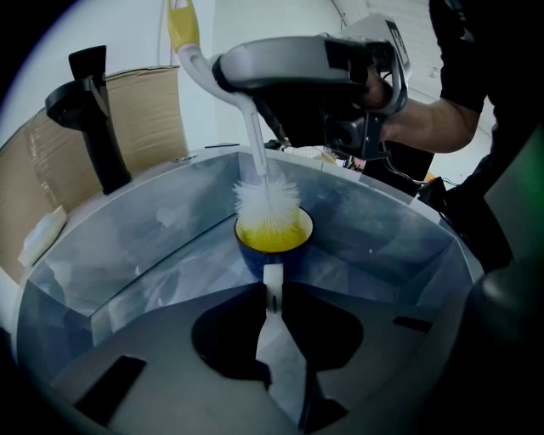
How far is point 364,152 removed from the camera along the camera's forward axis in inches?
4.00

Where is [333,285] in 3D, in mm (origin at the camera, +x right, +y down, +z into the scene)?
(86, 95, 155)

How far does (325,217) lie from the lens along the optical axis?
17.1 cm

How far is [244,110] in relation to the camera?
74 mm

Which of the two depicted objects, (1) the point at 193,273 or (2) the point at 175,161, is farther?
(2) the point at 175,161

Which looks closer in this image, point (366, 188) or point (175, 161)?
point (366, 188)

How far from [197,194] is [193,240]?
86mm

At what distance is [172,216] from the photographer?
0.561 feet

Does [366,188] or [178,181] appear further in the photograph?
[178,181]

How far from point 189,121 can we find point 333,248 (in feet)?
1.34

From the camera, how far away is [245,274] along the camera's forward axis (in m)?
0.17

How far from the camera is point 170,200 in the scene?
0.16 meters

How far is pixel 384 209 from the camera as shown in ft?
0.38

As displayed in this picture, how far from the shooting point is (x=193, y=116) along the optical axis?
9.22 inches

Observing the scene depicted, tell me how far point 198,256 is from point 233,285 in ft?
0.27

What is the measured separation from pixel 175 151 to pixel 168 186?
0.520ft

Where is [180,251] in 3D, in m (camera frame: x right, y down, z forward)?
(-0.161, 0.059, 0.196)
